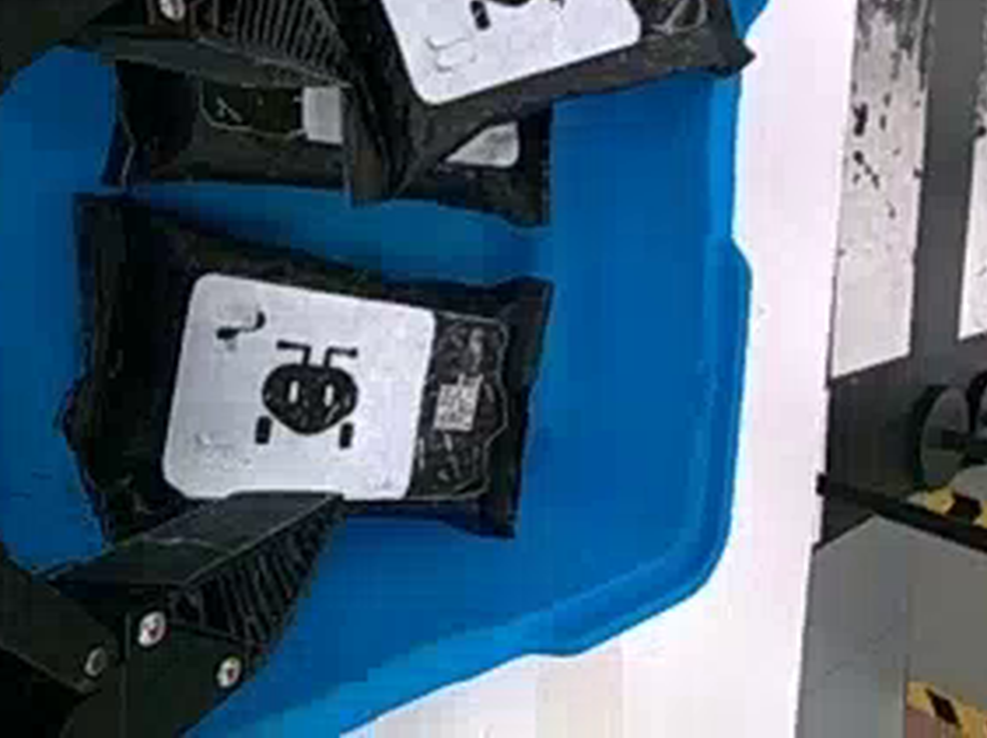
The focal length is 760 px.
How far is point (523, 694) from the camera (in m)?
0.319
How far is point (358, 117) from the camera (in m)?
0.192
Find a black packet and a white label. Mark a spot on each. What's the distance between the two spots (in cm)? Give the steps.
Black packet: at (155, 260), depth ≈ 18.6 cm
White label: at (302, 362), depth ≈ 20.1 cm
Offset in the image plane ≈ 4.0 cm
Depth offset = 20.1 − 18.6 = 1.5 cm
Straight-line distance = √(offset in the image plane² + depth offset²) = √(4.0² + 1.5²) = 4.3 cm
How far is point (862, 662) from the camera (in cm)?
220.6
